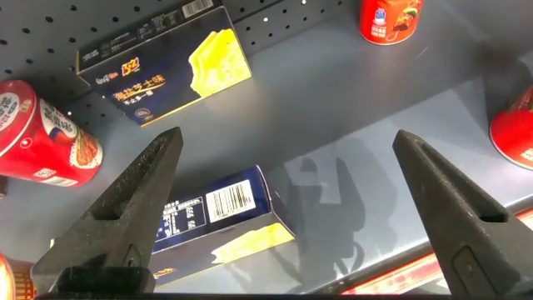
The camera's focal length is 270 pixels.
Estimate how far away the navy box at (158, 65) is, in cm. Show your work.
True span ≈ 15.9 cm
Edge pixels: (98, 93), (234, 31)
Span in pixels = √((234 − 98)² + (93 − 31)²) = 149 px
Distance = focal length × true span / span in pixels = 270 × 15.9 / 149 = 28.8 cm
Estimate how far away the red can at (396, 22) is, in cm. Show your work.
True span ≈ 6.1 cm
Edge pixels: (360, 22), (417, 22)
Span in pixels = 417 − 360 = 57 px
Distance = focal length × true span / span in pixels = 270 × 6.1 / 57 = 28.9 cm
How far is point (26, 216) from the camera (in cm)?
32.9
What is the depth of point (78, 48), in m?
0.282
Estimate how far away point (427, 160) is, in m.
0.101
